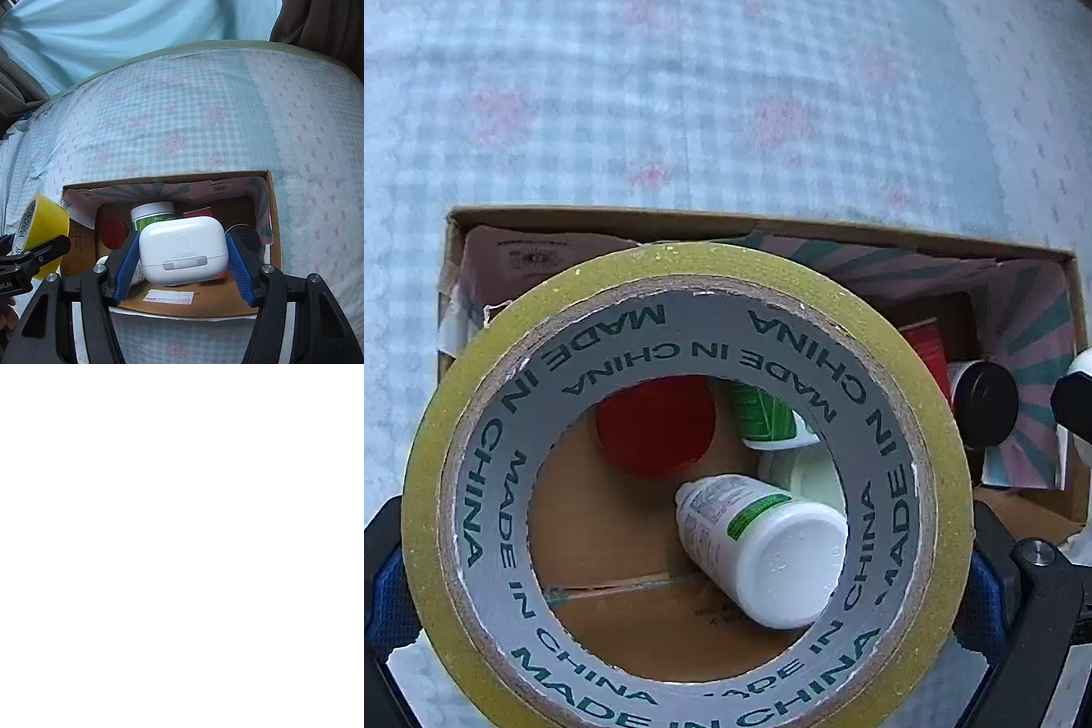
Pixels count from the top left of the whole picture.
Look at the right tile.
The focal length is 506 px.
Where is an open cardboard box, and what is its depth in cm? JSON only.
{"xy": [756, 220], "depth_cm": 17.5}
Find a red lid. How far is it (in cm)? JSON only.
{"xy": [657, 425], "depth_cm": 21.2}
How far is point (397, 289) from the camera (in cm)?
22.8
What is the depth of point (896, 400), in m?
0.081
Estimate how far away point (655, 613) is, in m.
0.197
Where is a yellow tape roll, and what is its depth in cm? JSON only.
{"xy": [428, 503], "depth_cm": 7.2}
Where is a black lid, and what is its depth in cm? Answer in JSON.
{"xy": [985, 400], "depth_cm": 25.7}
